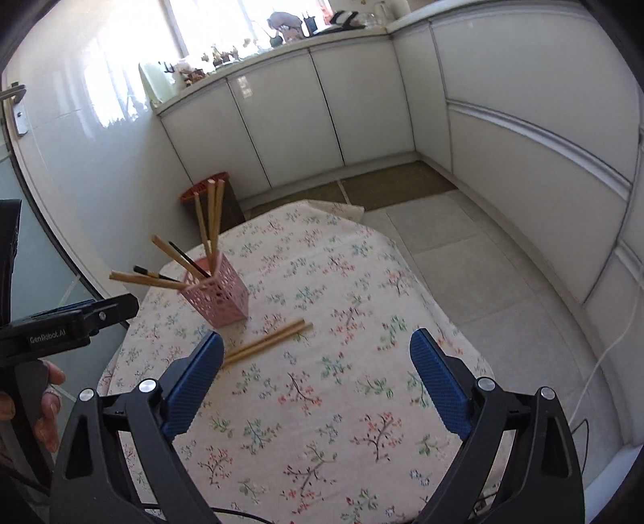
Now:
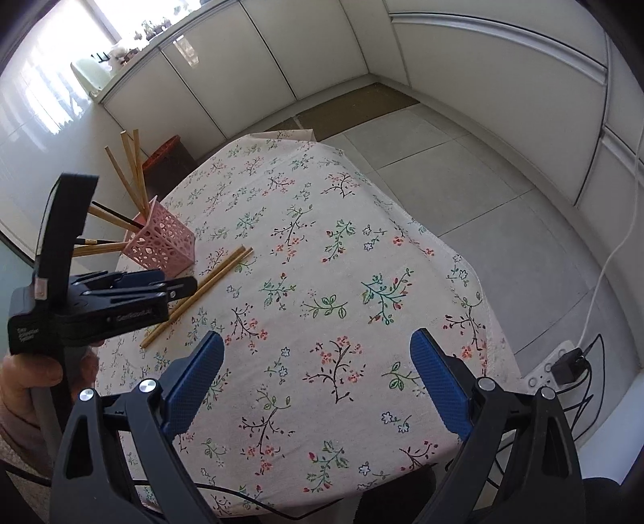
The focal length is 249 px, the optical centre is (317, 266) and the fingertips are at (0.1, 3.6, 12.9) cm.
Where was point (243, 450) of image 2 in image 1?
[283, 492]
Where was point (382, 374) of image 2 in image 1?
[415, 443]
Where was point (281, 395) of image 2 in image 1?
[329, 451]
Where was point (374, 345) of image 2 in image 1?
[411, 421]
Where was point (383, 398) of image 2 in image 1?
[413, 460]
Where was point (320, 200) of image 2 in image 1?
[378, 293]
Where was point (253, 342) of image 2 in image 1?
[307, 405]
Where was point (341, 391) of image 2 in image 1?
[381, 453]
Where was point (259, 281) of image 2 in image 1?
[317, 354]
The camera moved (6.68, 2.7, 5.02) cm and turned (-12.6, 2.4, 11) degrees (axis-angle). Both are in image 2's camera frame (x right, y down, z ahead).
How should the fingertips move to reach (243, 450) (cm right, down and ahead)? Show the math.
In image 1: (283, 492)
Lens distortion: too large to triangulate
Depth ≈ 17.7 cm
Right of the camera ≈ -6.9 cm
Down from the camera ≈ 17.1 cm
From the fingertips = (right, down, depth) − fingertips = (-6.9, 17.1, 17.7) − (0.1, 3.6, 12.9) = (-7.0, 13.5, 4.8) cm
If I closed now, would that point be between the fingertips? no
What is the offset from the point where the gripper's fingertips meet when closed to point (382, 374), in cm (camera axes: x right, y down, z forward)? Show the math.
In image 1: (415, 443)
Lens distortion: too large to triangulate
Depth ≈ 17.5 cm
Right of the camera ≈ 5.0 cm
Down from the camera ≈ 8.3 cm
From the fingertips = (right, down, depth) − fingertips = (5.0, 8.3, 17.5) − (0.1, 3.6, 12.9) = (4.9, 4.7, 4.6) cm
If I closed now, would that point be between the fingertips? no
